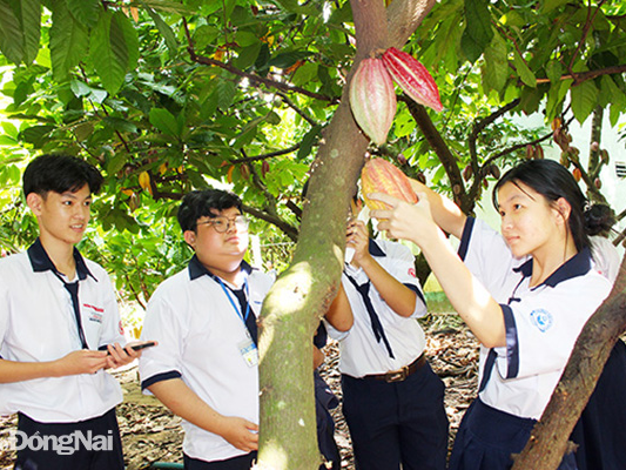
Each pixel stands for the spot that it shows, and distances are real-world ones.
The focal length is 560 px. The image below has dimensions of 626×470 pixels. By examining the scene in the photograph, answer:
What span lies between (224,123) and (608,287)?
4.50 feet

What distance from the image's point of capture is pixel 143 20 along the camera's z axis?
2437mm

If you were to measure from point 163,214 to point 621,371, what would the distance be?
9.10 feet

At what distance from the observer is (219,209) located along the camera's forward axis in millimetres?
1939

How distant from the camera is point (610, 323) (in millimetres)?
793

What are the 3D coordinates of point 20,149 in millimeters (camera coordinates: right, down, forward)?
(-1435, -418, 2752)

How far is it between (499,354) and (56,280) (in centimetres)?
138

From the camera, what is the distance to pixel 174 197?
253 centimetres

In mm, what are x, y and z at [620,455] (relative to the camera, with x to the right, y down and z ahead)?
(653, 467, 1177)

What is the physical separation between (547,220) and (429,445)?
110 centimetres

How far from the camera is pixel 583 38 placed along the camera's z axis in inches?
65.7

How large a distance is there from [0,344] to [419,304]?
1389 millimetres

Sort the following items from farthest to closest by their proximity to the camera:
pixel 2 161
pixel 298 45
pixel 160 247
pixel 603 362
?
pixel 160 247 > pixel 2 161 > pixel 298 45 > pixel 603 362

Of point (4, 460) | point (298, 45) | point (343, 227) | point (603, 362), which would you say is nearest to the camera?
point (343, 227)

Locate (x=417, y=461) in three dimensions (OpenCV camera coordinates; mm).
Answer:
(392, 848, 2090)

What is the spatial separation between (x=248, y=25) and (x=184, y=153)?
1.85 feet

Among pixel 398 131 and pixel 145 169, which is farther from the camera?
pixel 398 131

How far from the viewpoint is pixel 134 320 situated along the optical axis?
5678 mm

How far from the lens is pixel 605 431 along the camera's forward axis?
1.19 metres

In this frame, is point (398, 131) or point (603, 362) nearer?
point (603, 362)

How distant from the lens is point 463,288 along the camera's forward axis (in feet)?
3.51

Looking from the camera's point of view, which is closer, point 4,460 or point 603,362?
point 603,362

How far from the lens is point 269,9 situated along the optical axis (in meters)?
2.08
